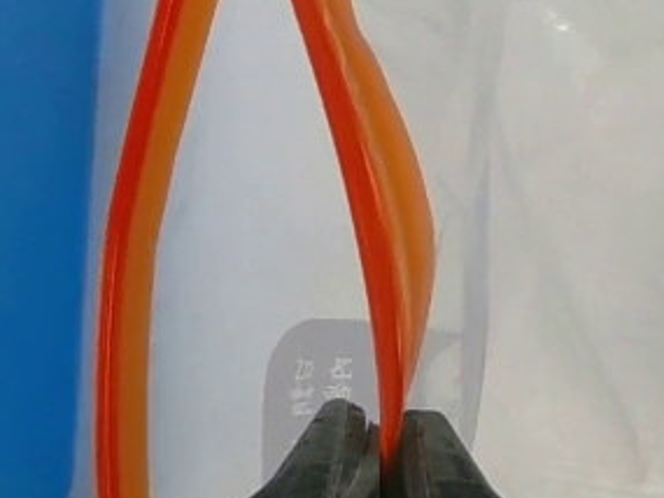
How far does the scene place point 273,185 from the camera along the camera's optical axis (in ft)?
1.527

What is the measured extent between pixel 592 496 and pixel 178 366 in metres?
0.201

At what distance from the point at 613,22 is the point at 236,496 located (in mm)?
243

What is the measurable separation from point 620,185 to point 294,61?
18.5 cm

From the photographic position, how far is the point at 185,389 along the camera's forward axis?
17.64 inches

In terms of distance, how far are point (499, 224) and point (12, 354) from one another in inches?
8.46

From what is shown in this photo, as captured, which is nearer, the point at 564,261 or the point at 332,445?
the point at 332,445

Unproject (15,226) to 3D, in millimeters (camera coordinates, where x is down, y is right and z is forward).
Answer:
(-9, -140, 460)

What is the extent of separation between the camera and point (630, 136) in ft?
1.216

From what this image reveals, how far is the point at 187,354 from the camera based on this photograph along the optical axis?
456mm

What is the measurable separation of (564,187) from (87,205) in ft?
0.843

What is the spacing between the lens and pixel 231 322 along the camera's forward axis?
448 mm

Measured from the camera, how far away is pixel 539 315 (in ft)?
1.204

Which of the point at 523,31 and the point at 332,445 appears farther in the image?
the point at 523,31

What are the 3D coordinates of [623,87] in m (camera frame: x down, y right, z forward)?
(-0.061, 0.111, 0.379)

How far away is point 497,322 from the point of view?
0.374m

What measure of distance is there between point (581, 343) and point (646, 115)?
9.0cm

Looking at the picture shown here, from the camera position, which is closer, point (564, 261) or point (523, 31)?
point (564, 261)

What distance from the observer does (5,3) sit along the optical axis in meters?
0.490

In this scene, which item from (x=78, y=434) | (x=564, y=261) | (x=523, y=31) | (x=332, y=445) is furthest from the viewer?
(x=78, y=434)

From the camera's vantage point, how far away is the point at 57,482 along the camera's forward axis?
1.485ft

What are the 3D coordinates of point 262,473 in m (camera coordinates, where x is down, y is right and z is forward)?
(0.092, -0.028, 0.410)

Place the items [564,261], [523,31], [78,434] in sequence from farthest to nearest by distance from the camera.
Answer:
[78,434] → [523,31] → [564,261]
